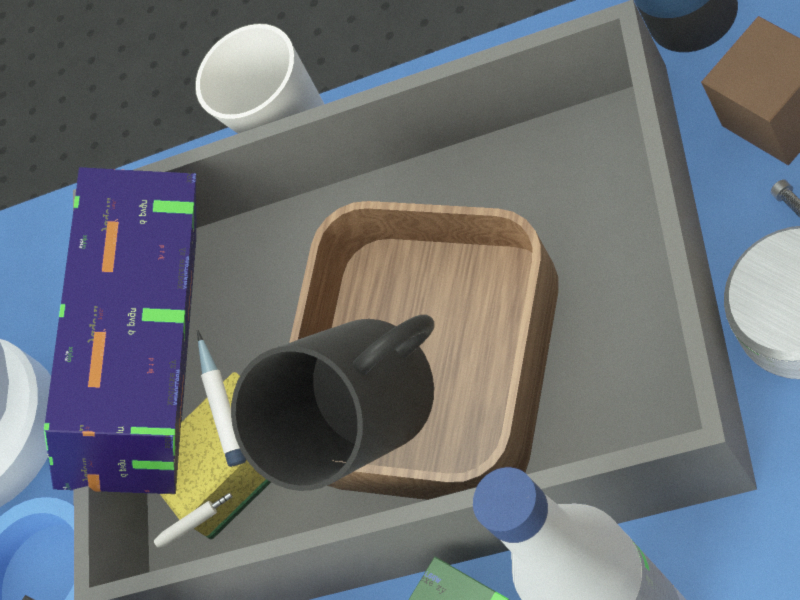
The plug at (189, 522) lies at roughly 106 centimetres from the camera.
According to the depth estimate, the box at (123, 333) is 106 centimetres from the camera.
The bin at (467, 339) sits 106 centimetres from the camera.
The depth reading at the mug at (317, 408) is 105 centimetres.
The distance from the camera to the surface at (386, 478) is 100 centimetres.
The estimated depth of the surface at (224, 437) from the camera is 106 centimetres.
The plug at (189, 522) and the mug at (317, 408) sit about 11 centimetres from each other.
